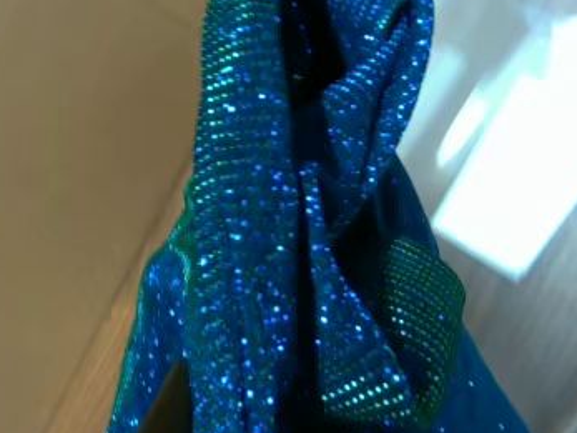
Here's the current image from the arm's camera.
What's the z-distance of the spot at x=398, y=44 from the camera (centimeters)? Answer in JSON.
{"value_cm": 10.4}
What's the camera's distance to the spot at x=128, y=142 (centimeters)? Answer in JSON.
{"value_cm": 47.1}
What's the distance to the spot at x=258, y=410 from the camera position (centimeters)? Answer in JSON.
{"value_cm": 7.1}
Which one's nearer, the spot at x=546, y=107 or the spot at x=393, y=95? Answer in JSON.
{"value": "spot at x=393, y=95"}
